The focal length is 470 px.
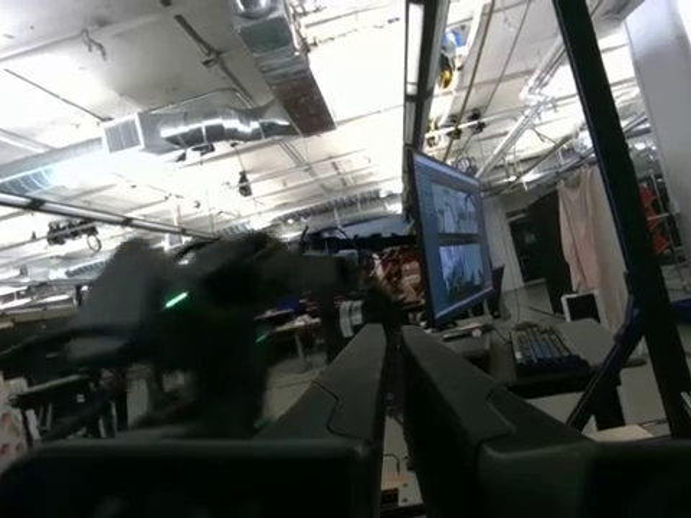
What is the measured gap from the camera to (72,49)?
2.904 metres

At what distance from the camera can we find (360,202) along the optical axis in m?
5.217

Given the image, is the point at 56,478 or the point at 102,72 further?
the point at 102,72

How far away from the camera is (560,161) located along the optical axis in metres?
4.725

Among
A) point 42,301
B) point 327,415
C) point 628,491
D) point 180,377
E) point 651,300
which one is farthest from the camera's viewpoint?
point 42,301

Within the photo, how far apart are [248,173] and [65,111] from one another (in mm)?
1840

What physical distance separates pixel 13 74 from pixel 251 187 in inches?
93.47

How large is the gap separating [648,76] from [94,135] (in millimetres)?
4276

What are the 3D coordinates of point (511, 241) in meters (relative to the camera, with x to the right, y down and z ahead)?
(1.684, -0.181, 4.714)

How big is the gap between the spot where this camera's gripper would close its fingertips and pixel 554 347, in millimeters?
1085

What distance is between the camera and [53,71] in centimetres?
304.4

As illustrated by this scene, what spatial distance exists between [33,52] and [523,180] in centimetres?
428.3

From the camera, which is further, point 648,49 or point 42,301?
point 42,301

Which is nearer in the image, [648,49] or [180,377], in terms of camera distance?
[180,377]

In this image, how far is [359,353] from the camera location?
88mm

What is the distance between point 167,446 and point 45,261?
591.7 cm

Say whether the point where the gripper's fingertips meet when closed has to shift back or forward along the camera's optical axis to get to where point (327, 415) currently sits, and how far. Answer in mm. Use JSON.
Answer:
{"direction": "back", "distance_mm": 45}

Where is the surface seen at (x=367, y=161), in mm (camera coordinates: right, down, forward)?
(240, -1052, 5075)

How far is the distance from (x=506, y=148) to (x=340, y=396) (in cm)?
515.6

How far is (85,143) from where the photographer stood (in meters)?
3.857

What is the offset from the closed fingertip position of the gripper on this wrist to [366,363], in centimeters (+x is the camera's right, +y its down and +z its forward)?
(-0.7, -0.2, -2.6)

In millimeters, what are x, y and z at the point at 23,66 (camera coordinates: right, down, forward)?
(-2043, -1219, 2958)

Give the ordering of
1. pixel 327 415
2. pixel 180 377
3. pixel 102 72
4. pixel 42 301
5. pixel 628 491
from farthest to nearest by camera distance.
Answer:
pixel 42 301
pixel 102 72
pixel 180 377
pixel 327 415
pixel 628 491

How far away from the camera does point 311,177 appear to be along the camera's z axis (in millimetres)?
5105

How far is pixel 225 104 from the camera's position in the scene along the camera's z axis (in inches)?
147.70

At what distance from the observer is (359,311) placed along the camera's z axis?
23.37 inches

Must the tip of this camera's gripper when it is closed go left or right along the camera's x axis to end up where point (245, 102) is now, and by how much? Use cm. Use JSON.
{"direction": "left", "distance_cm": 83.0}
